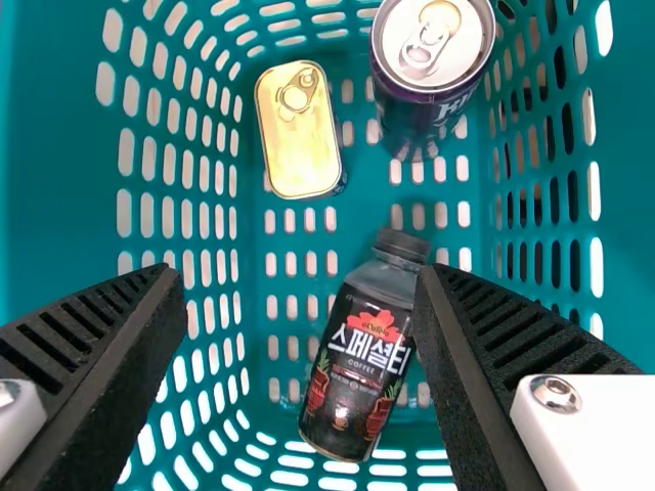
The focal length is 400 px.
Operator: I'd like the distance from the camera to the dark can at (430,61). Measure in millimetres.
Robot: 181 millimetres
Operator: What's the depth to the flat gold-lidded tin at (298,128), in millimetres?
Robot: 295 millimetres
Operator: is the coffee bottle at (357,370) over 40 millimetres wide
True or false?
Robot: true
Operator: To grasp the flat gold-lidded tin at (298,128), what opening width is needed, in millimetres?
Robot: 56 millimetres
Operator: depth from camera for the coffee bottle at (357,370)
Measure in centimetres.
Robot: 26.6 centimetres
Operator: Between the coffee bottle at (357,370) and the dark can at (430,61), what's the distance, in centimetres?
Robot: 19.1 centimetres
